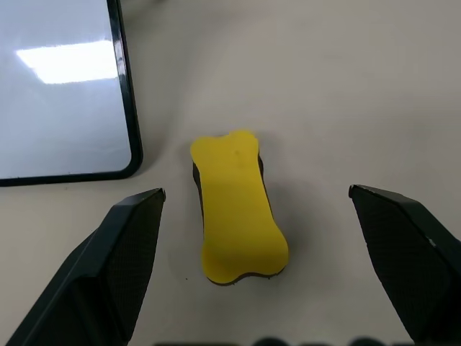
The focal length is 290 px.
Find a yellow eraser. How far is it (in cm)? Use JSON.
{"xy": [245, 244], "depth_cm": 11.6}
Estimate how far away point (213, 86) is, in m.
0.16
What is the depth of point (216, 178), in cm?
12.7
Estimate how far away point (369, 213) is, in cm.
9.1
